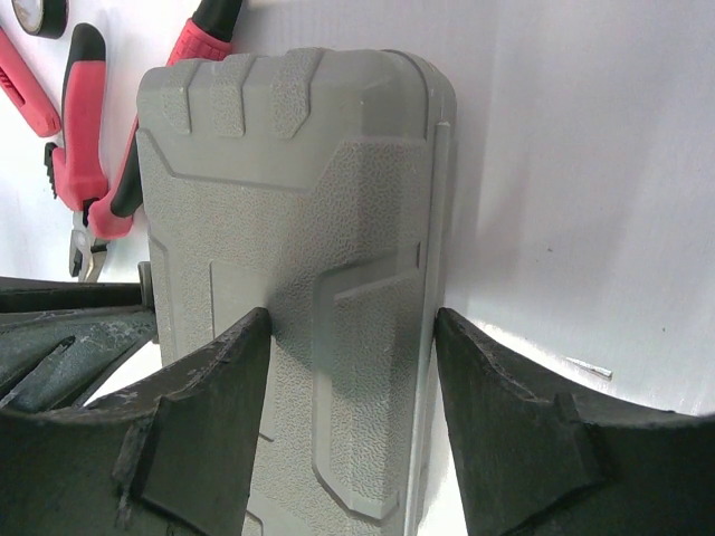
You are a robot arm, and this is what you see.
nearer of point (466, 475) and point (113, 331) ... Point (466, 475)
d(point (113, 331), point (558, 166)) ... 0.186 m
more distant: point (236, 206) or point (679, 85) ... Point (236, 206)
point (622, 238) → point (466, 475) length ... 0.078 m
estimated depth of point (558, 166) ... 0.127 m
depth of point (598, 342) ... 0.133 m
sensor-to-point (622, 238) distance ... 0.123 m
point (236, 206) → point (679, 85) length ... 0.125 m
